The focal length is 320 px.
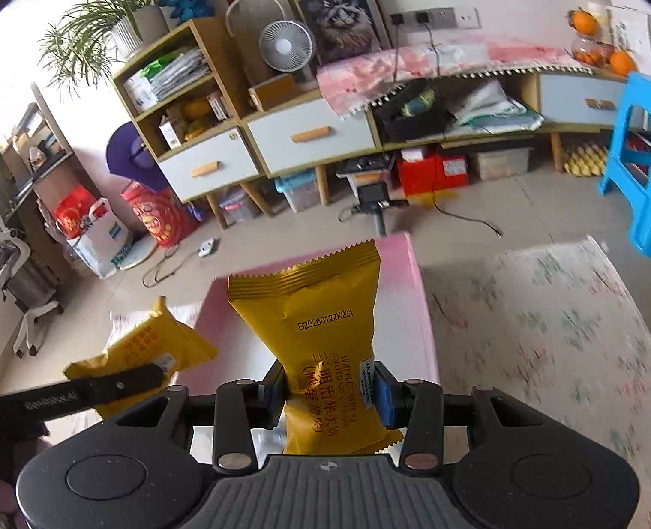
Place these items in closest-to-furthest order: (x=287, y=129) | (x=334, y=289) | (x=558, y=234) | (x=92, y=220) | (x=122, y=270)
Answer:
(x=334, y=289) < (x=558, y=234) < (x=287, y=129) < (x=92, y=220) < (x=122, y=270)

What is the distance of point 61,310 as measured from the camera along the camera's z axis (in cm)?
145.2

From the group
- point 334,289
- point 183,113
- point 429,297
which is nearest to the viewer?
point 334,289

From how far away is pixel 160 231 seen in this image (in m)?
1.321

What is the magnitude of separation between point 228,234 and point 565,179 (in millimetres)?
1295

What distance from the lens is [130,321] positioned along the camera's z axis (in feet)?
1.573

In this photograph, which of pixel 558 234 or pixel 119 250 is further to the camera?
pixel 119 250

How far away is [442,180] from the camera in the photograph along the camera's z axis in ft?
3.179

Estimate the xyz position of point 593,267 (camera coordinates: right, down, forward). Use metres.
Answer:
(0.302, -0.004, 0.265)

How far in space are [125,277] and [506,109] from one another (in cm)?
173.8

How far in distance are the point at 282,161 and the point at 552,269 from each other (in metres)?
0.885

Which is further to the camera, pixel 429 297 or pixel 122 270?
pixel 122 270

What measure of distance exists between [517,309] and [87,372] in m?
0.374

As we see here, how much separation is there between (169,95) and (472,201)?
103.9cm

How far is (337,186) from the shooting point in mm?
1142

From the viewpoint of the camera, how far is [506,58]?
67.1 centimetres

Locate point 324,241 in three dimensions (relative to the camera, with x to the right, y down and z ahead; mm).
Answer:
(-4, -74, 1013)

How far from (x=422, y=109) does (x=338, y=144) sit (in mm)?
282

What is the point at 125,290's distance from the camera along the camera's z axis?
4.214ft

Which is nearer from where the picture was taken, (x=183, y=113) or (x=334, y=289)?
(x=334, y=289)

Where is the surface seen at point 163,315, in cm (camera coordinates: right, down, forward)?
(-13.0, 3.9, 23.0)

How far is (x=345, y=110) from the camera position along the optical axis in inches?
33.66

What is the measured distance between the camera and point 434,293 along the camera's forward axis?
1.049 ft
